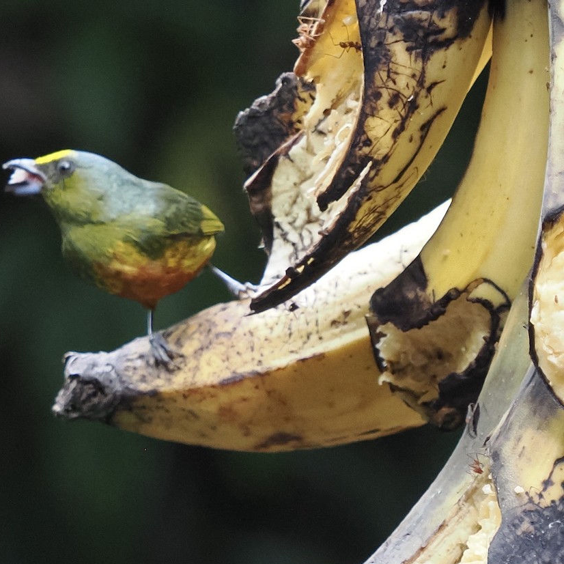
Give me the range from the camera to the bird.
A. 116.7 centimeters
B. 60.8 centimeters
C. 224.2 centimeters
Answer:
B
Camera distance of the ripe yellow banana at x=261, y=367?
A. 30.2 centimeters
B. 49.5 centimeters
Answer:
B
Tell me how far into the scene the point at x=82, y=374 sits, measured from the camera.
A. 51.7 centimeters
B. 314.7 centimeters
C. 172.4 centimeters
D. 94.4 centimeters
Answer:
A
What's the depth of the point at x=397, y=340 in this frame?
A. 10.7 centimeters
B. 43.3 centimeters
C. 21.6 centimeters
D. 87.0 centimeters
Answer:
B
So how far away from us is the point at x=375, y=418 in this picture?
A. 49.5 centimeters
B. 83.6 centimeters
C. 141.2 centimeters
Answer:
A
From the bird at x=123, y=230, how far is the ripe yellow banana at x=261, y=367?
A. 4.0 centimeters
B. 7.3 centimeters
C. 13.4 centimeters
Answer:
C
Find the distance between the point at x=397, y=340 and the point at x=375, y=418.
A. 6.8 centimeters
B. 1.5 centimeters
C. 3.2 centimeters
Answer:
A
